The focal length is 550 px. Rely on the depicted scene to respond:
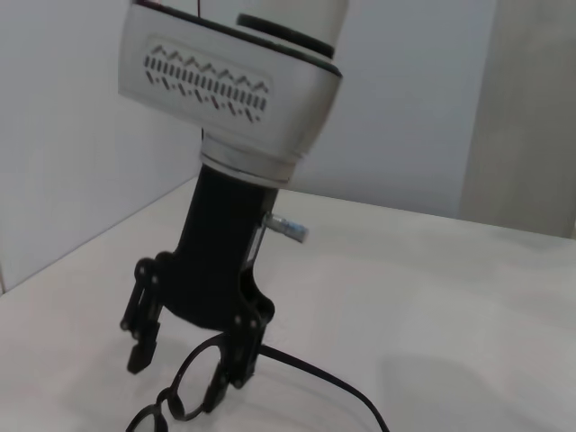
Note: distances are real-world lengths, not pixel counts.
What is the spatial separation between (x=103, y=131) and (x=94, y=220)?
98 millimetres

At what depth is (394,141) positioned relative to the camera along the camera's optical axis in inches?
28.82

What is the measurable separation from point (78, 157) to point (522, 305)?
0.466 meters

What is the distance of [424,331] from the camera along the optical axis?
49.0 centimetres

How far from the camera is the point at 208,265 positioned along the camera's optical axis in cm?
27.4

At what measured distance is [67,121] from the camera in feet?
1.788

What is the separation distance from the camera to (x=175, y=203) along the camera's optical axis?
2.356 feet

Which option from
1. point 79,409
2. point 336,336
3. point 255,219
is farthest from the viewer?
point 336,336

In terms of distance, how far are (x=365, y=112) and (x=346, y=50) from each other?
82mm

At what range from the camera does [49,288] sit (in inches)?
20.62

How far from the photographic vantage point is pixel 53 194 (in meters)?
0.542

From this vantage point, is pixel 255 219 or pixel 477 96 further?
pixel 477 96

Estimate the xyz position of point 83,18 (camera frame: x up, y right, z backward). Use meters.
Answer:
(0.197, -0.195, -0.543)

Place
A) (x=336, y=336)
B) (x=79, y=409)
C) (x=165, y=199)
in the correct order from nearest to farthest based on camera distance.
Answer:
(x=79, y=409)
(x=336, y=336)
(x=165, y=199)

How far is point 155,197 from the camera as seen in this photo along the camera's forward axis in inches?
28.18

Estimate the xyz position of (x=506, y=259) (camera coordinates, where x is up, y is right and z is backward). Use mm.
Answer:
(-46, 251, -620)

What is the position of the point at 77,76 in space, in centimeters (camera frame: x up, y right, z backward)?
(14.1, -20.2, -54.8)

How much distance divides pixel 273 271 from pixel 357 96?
0.944 feet

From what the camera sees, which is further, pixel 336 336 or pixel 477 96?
pixel 477 96

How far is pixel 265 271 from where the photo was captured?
0.571 m

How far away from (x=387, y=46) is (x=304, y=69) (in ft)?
1.715

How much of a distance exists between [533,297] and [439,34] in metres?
0.332

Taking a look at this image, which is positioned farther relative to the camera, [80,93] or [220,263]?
[80,93]
